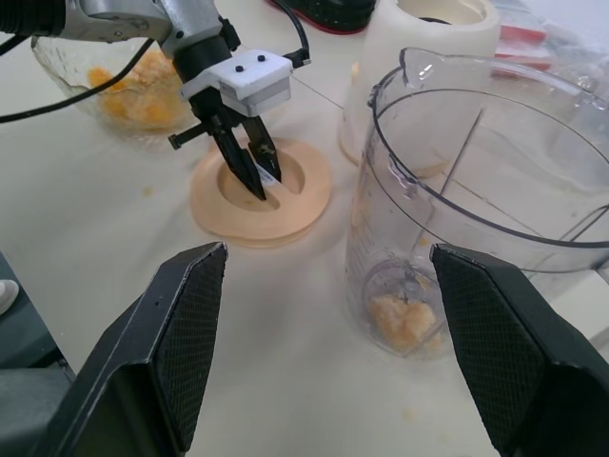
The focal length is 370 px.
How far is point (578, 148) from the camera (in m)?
0.19
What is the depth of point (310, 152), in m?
0.40
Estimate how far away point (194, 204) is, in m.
0.35
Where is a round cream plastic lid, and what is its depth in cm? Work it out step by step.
Location: (226, 209)
Edge pixels: (190, 192), (330, 192)
Size in pixels = 330 - 190 = 140 px
Physical size ~ 13.6 cm
Distance = focal length * physical size / size in pixels = 370 * 13.6 / 140 = 35.9 cm
